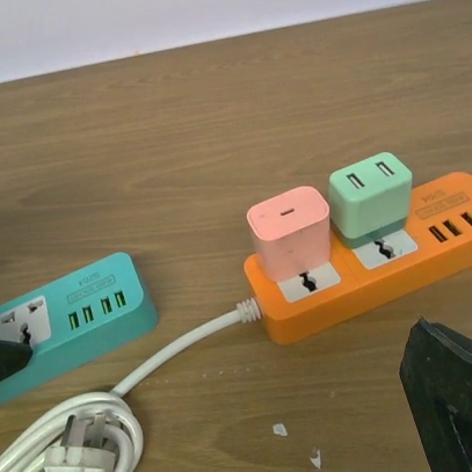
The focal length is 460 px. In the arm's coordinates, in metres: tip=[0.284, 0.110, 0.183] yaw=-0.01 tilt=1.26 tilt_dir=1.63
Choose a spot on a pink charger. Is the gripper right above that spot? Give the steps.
Pink charger: pixel (290, 223)
Spot straight below the gripper: below the picture
Offset right in the picture: about 0.028 m
Offset up in the picture: about 0.115 m
Picture right, in the arm's axes = (cos(yaw), sin(yaw)) = (cos(-0.01), sin(-0.01)) = (1.000, -0.010)
Picture up, in the arm's axes = (-sin(yaw), cos(yaw)) = (0.010, 1.000)
Move = offset right * picture right + offset up * picture up = 0.028 * (1.000, -0.010) + 0.115 * (0.010, 1.000) = (0.029, 0.115) m
Target = tip + move = (0.284, 0.110) + (0.029, 0.115) = (0.313, 0.225) m
Distance to move = sqrt(0.029^2 + 0.115^2) = 0.119 m
Lined up (within 0.02 m)? 0.119 >= 0.02, so no
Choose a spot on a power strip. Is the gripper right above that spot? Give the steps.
Power strip: pixel (89, 312)
Spot straight below the gripper: below the picture
Offset right in the picture: about -0.100 m
Offset up in the picture: about 0.104 m
Picture right, in the arm's axes = (cos(yaw), sin(yaw)) = (cos(-0.01), sin(-0.01)) = (1.000, -0.010)
Picture up, in the arm's axes = (-sin(yaw), cos(yaw)) = (0.010, 1.000)
Move = offset right * picture right + offset up * picture up = -0.100 * (1.000, -0.010) + 0.104 * (0.010, 1.000) = (-0.099, 0.105) m
Target = tip + move = (0.284, 0.110) + (-0.099, 0.105) = (0.185, 0.215) m
Distance to move = sqrt((-0.099)^2 + 0.105^2) = 0.144 m
Lined up (within 0.02 m)? 0.144 >= 0.02, so no
